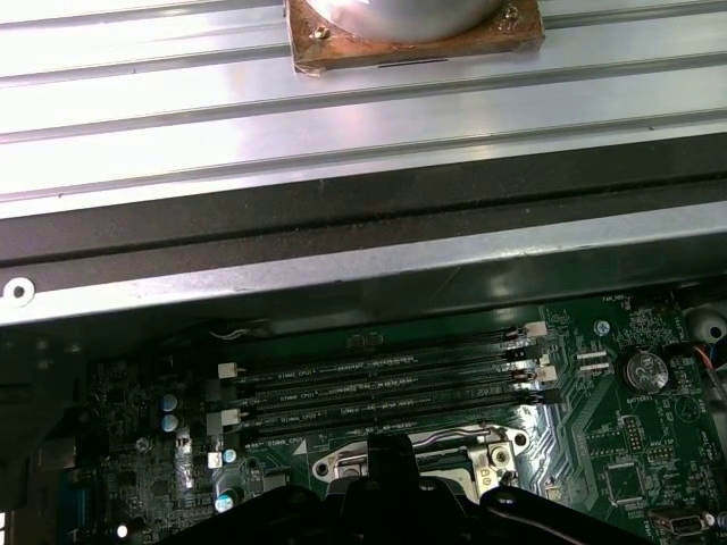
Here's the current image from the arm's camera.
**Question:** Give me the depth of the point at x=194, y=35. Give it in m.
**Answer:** I'd estimate 0.284 m.

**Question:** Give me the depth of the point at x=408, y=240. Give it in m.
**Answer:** I'd estimate 0.078 m.

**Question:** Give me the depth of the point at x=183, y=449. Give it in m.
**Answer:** I'd estimate 0.209 m.

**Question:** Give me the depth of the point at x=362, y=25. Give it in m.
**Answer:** I'd estimate 0.266 m.

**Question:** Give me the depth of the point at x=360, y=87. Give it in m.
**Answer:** I'd estimate 0.275 m.

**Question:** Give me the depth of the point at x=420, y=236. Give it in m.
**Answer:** I'd estimate 0.078 m.

